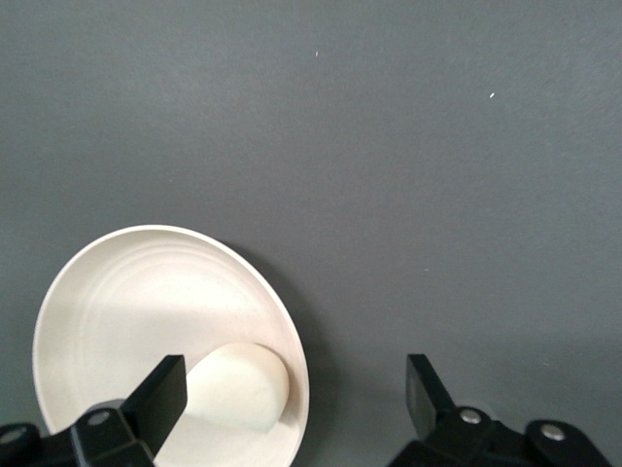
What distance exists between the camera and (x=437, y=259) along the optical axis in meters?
0.23

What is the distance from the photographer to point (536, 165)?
0.22 metres

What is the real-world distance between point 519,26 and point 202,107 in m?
0.20

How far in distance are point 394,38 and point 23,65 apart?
0.878ft

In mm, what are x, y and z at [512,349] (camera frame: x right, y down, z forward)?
(121, 70, 227)

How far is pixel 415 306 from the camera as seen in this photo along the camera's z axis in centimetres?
23.6

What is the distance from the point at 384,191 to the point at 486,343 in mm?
113

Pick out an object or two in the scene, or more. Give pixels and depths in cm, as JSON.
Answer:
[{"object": "bun", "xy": [239, 385], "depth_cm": 22.7}]

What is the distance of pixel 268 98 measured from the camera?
0.802 ft

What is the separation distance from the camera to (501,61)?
21.8 cm

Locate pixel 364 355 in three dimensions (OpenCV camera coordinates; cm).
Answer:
(3.3, 7.8, 24.4)

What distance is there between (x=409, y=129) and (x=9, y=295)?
0.32 meters

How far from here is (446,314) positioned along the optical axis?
23.3 cm

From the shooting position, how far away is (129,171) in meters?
0.27

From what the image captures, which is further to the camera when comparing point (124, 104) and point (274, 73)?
point (124, 104)

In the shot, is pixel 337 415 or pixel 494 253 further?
pixel 337 415

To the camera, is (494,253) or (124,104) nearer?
(494,253)

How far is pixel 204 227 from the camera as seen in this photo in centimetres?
25.9
